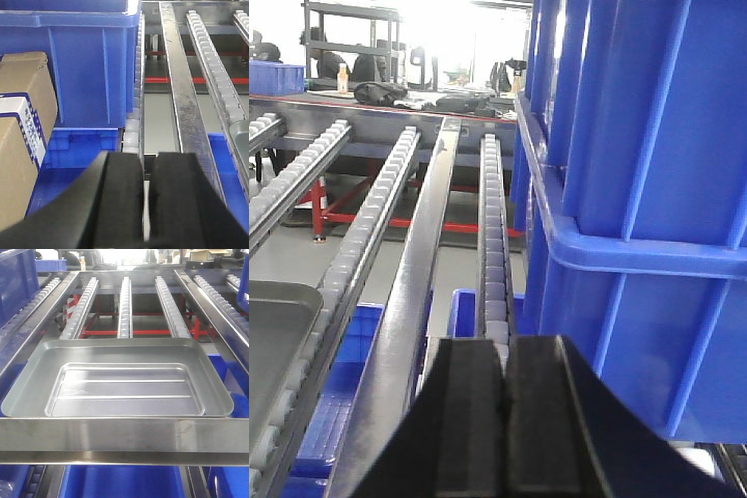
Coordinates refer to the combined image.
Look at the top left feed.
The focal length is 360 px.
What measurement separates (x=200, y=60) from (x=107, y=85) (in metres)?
0.38

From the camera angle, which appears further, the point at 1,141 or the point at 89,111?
the point at 89,111

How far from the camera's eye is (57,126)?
0.51 m

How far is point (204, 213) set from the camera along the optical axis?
0.276 ft

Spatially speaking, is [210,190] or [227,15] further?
[227,15]

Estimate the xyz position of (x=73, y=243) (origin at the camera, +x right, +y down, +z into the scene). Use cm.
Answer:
(-0.9, 2.2, 6.9)

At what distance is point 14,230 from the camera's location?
0.238 ft

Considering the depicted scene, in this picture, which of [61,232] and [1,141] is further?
[1,141]

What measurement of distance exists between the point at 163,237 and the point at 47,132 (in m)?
0.40

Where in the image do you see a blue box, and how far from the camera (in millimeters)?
(47, 37), 426 millimeters

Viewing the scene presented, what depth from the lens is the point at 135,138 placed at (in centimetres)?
50.4

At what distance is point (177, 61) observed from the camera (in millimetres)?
719

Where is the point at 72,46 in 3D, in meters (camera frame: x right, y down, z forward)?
(-0.063, -0.094, 0.429)

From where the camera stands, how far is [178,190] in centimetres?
9.3

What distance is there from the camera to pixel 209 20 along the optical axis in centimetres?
105.9

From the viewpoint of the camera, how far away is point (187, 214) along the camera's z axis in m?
0.08

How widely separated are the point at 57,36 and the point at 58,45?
0.01 m
